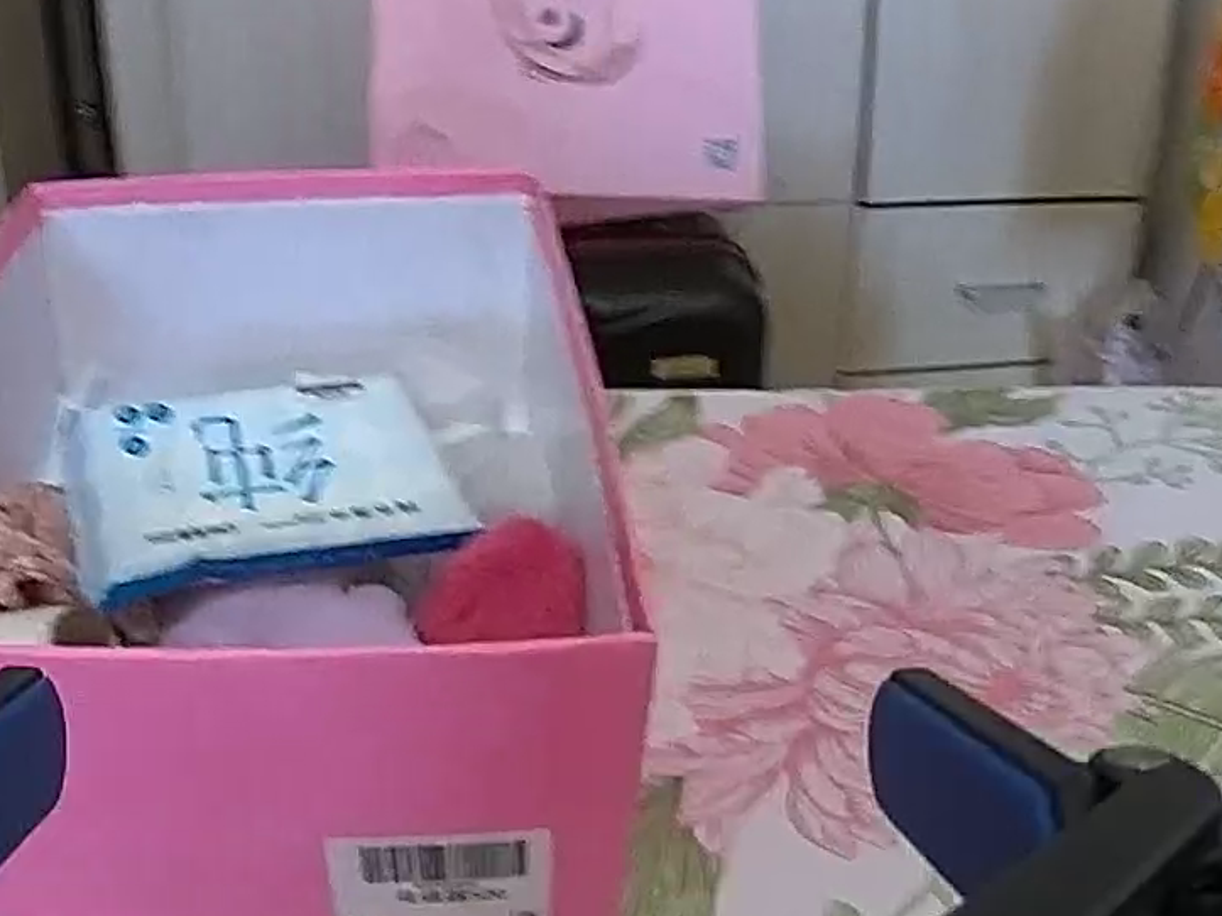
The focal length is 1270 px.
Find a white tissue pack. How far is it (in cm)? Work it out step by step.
Location: (313, 475)
Endpoints: (69, 510), (435, 448)
Apparent span = √((435 - 69)² + (510 - 448)²) = 371 px
Actual span ≈ 11.6 cm
Distance = focal length × actual span / apparent span = 1270 × 11.6 / 371 = 39.7 cm
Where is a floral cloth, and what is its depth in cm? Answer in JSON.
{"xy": [1185, 573], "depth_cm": 42.3}
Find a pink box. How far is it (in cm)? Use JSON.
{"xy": [218, 773], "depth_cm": 25.4}
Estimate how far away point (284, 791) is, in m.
0.256
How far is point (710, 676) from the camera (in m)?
0.393
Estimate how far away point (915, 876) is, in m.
0.312
